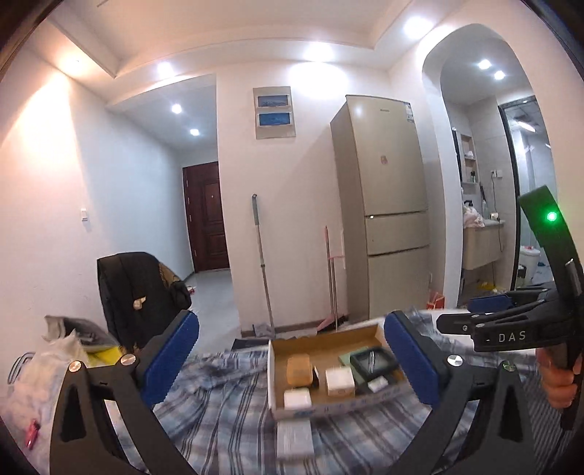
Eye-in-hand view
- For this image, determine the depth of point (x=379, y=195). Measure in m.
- 1.314 metres.
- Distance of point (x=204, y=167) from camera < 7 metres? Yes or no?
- Yes.
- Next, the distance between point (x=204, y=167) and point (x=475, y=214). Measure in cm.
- 446.0 centimetres.
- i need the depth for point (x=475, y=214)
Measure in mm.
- 1496 millimetres.
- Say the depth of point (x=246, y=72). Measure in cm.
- 153.7 centimetres.
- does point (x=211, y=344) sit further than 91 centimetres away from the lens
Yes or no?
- Yes.
